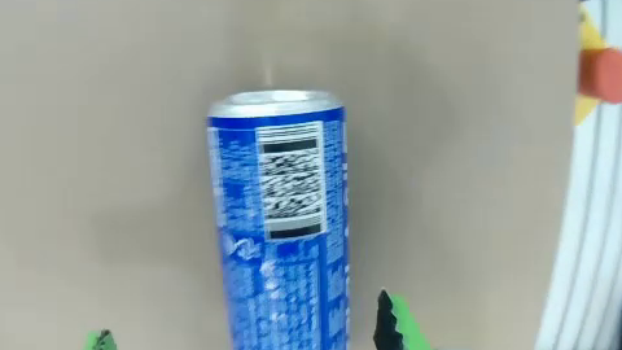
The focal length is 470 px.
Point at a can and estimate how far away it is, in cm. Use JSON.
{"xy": [277, 141], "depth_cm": 15.5}
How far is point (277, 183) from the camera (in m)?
0.160
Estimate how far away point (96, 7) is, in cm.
19.2
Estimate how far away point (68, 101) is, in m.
0.203
